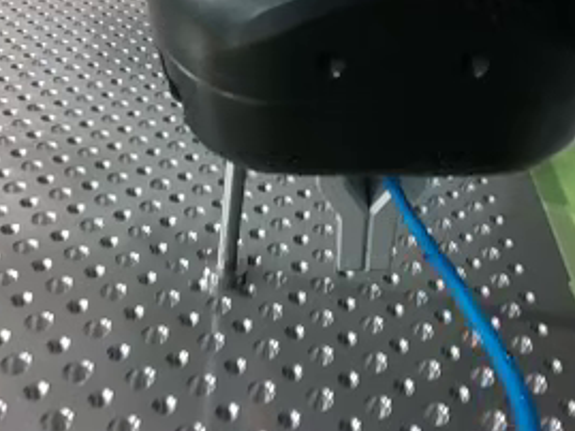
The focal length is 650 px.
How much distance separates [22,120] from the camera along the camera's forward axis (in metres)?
0.352

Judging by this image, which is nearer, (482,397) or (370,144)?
(370,144)

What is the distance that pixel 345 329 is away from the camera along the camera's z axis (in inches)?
9.74

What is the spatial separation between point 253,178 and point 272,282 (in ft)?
0.259

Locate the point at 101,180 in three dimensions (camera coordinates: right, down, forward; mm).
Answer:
(-88, -17, 313)

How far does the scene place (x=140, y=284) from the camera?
10.04 inches

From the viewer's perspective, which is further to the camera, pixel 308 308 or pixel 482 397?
pixel 308 308

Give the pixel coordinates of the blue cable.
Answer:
(486, 340)

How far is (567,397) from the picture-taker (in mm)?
232

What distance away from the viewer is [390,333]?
24.9 cm

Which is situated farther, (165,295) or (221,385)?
(165,295)

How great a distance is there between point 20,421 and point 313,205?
0.165m

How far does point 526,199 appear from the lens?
0.351m

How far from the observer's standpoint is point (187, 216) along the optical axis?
0.973 feet

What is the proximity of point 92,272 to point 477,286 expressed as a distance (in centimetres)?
16.1

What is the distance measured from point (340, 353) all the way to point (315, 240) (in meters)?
0.070

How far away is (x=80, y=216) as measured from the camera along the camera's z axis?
28.6 centimetres

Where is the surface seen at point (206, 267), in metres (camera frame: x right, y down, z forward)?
(-0.033, 0.022, 0.268)
